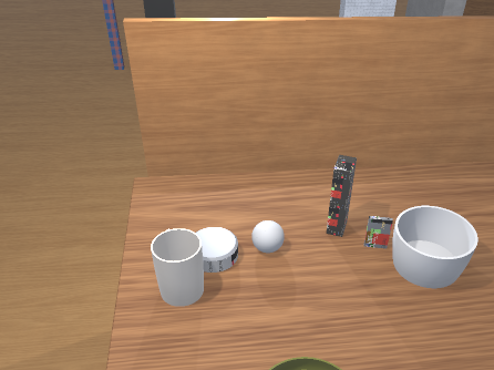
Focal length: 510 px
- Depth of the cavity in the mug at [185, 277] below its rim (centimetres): 9.3
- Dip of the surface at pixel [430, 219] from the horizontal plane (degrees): 85
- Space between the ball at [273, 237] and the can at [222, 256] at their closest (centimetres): 2.5
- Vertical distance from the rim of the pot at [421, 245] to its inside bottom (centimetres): 7.1
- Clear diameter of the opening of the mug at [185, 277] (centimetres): 7.0
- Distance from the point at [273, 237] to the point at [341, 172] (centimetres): 15.9
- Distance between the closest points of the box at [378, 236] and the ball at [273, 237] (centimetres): 14.6
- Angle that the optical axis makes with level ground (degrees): 36
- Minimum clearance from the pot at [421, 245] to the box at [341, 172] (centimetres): 8.8
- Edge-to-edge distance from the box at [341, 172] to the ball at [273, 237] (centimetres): 8.7
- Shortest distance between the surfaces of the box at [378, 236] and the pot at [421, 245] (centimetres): 0.6
